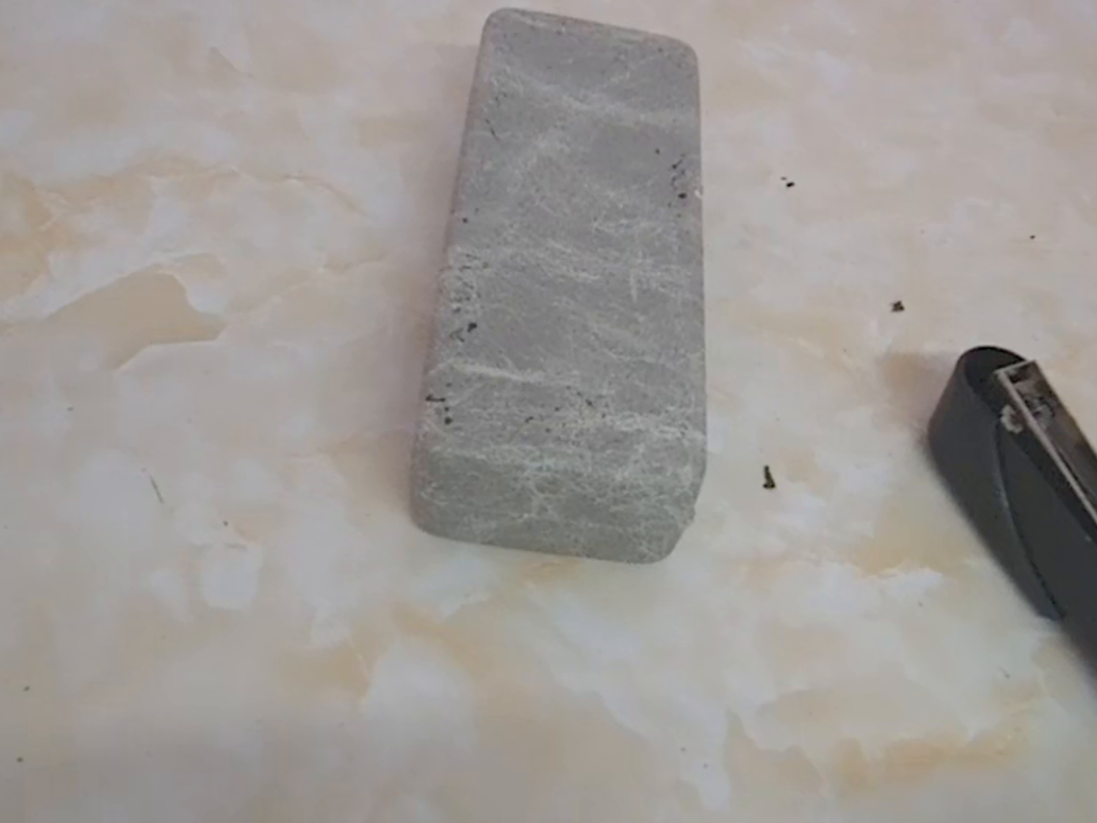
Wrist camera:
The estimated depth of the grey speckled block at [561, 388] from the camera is 23.7 cm.
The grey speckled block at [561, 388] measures 6.4 cm across.
